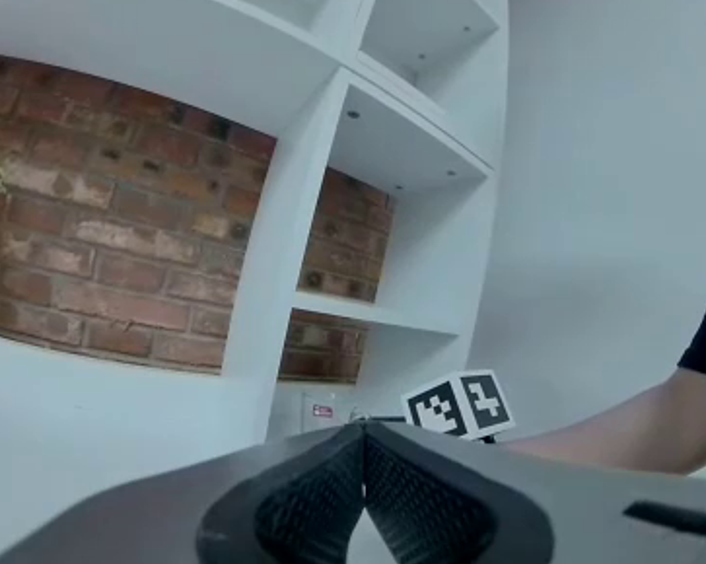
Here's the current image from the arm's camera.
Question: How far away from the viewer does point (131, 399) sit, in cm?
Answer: I'd say 39.3 centimetres.

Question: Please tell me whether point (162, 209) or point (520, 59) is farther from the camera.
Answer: That's point (520, 59).

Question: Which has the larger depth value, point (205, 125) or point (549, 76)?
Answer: The farther one is point (549, 76).

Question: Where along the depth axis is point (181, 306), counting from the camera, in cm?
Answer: Approximately 49.6 centimetres.

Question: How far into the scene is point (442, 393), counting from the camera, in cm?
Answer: 26.0 centimetres from the camera.

